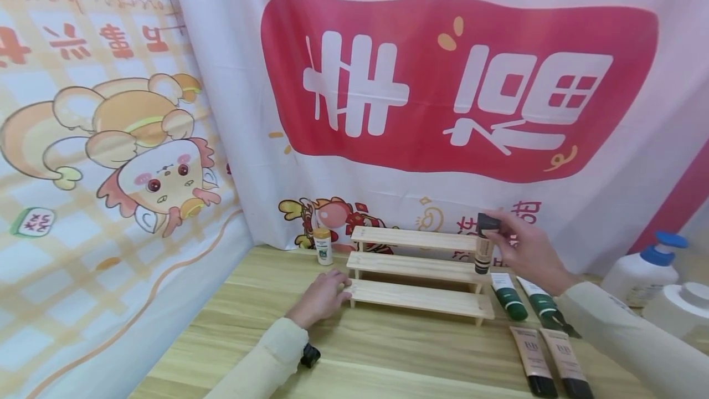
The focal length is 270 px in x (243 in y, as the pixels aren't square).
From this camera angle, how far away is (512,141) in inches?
19.80

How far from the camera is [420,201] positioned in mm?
606

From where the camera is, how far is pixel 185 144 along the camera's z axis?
53.1 centimetres

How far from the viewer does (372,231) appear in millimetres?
634

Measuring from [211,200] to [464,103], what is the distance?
569 millimetres

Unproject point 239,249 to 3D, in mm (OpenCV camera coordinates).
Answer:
(-328, 152, 722)

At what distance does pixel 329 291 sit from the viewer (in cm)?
49.3

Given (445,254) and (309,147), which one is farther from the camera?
(445,254)

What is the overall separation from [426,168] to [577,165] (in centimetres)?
28.5

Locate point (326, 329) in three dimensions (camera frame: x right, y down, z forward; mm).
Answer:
(-67, 287, 527)

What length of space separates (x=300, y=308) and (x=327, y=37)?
51.6 centimetres

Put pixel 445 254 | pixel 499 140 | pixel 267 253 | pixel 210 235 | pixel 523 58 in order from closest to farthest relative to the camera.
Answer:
pixel 523 58, pixel 499 140, pixel 210 235, pixel 445 254, pixel 267 253

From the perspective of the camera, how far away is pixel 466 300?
0.538 m

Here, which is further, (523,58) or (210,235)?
(210,235)

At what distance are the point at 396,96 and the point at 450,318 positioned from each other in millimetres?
500

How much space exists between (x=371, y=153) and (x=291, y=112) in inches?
7.72

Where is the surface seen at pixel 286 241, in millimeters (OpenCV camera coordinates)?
(-206, 133, 749)

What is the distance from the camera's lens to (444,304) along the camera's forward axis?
0.531 meters

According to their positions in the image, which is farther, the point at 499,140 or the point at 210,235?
the point at 210,235

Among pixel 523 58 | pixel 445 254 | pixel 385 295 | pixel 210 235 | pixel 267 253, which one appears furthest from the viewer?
pixel 267 253

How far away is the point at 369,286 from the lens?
57.4 centimetres

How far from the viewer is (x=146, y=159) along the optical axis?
0.456m

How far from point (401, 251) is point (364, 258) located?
0.130m
